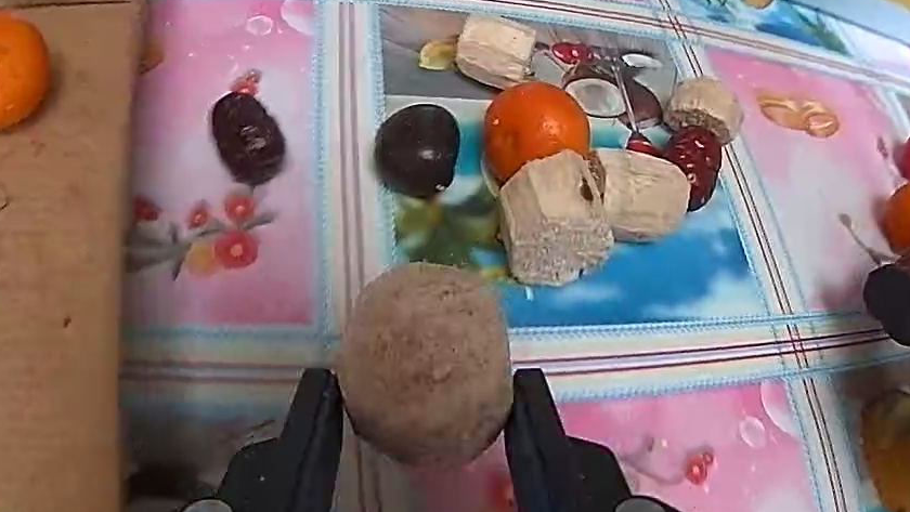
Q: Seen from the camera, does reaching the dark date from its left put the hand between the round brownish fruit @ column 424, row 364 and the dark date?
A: No.
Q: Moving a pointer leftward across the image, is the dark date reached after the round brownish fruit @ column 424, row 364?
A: Yes.
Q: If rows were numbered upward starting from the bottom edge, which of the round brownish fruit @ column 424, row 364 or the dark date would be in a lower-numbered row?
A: The round brownish fruit.
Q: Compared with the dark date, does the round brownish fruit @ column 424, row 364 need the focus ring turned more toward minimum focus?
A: Yes.
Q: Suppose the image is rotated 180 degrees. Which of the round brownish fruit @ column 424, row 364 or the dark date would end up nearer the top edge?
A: The round brownish fruit.
